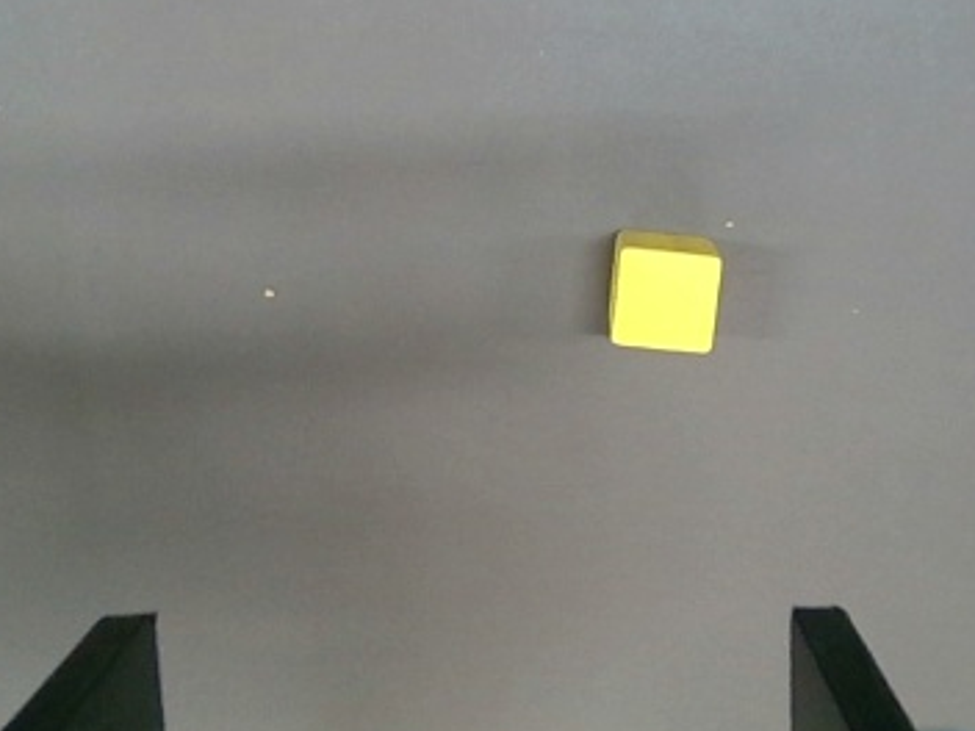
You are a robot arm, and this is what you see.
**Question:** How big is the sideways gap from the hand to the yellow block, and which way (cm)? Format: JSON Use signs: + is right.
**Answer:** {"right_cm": 7.2}

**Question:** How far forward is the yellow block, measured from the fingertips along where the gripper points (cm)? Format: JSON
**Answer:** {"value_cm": 36.2}

